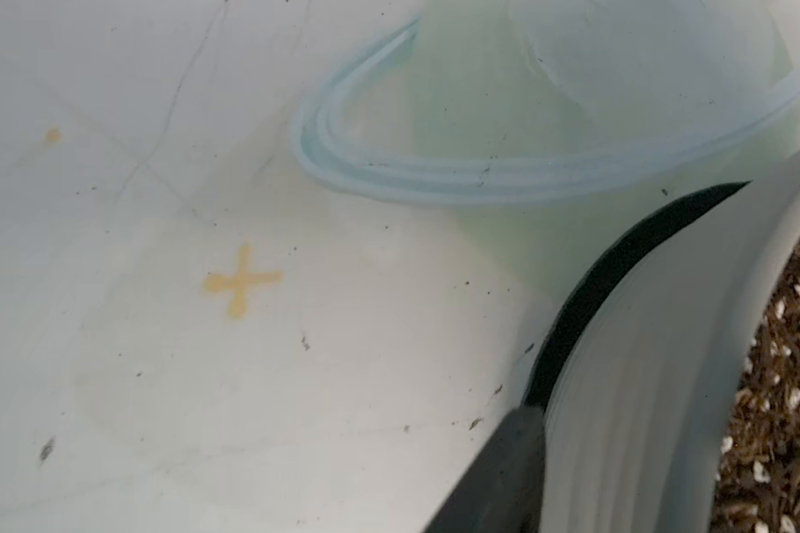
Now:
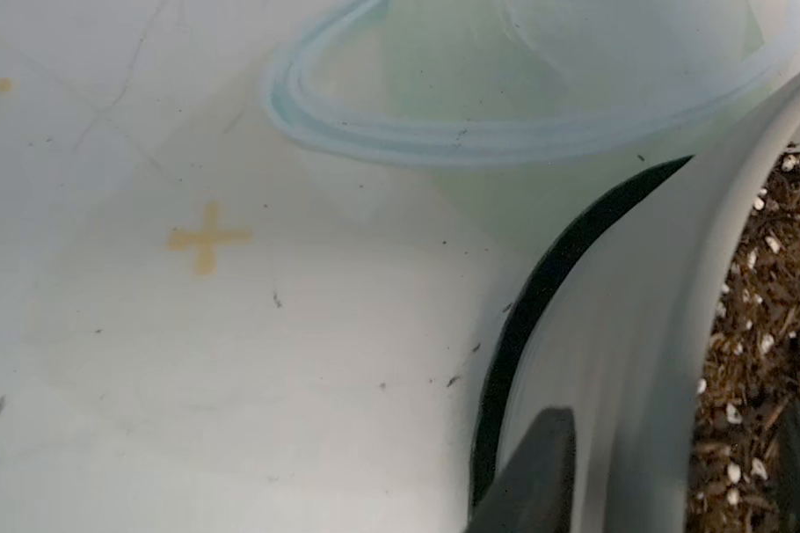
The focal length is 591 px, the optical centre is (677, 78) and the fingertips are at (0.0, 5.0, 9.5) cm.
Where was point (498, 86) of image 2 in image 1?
[521, 122]
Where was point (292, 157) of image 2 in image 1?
[320, 199]
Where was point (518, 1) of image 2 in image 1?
[541, 34]
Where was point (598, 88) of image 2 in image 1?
[621, 121]
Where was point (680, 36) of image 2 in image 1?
[705, 64]
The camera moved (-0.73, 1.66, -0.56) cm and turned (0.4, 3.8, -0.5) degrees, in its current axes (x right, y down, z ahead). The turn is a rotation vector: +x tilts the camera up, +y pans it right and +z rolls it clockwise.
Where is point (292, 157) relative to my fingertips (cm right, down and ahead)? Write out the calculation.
In image 1: (320, 199)
Lens distortion: small
With the camera's turn undone = (320, 199) rotated by (-0.4, -3.8, 0.5) degrees = (262, 205)
Shift in y = 205 - 157 = 48 px
Pixels from centre = 205 - 78 = 127 px
Depth = (focal length × move down - pixels from centre × move ahead) / shift = (591 × 1.66 - 127 × (-0.56)) / 48 = (981.06 - (-71.12)) / 48 = 1052.18 / 48 = 21.9 cm
Right of the camera ≈ -14.2 cm
Down from the camera ≈ 2.7 cm
From the fingertips = (right, down, depth) - fingertips = (-14.2, 2.7, 21.9) - (0.0, 5.0, 9.5) = (-14.2, -2.3, 12.4) cm
Between the fingers? no
